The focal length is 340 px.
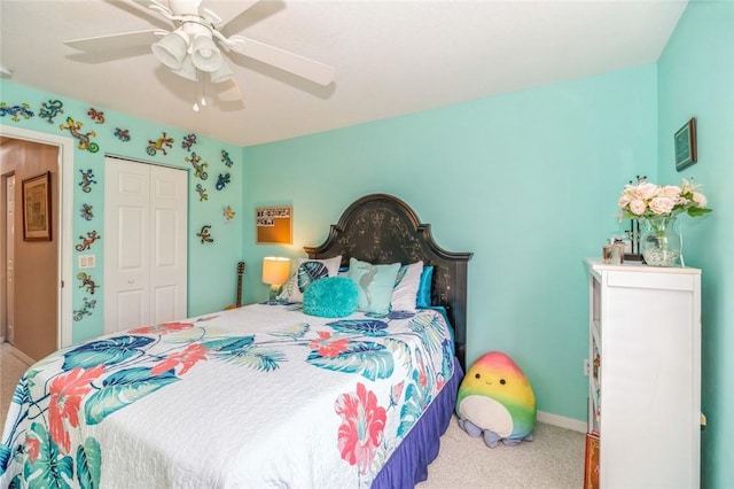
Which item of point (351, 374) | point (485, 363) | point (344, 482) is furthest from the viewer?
point (485, 363)

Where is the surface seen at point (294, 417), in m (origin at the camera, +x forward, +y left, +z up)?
(1.09, 0.23, -0.56)

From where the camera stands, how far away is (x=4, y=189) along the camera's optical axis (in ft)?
13.0

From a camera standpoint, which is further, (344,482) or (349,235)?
(349,235)

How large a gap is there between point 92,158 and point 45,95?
52cm

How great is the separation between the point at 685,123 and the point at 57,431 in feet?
10.2

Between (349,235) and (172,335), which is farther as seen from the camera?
(349,235)

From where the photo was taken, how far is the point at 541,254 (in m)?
2.41

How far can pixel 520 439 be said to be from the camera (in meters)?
2.12

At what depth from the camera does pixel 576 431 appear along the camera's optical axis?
2.30m

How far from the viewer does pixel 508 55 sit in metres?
2.03

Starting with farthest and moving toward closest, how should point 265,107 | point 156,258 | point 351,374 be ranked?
point 156,258
point 265,107
point 351,374

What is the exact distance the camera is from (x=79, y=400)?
1253mm

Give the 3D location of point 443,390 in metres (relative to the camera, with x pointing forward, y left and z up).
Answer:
(2.21, -0.50, -0.96)

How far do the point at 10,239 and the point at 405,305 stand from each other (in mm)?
4746

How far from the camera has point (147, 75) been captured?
7.66 feet

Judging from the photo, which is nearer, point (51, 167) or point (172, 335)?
point (172, 335)

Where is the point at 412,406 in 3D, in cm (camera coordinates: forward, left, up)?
(174, -23, -84)

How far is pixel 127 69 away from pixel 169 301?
7.20 ft

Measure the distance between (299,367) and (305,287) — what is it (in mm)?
1397

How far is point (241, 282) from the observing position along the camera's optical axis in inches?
159

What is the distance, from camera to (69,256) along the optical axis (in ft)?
9.07

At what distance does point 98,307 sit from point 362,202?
2500mm
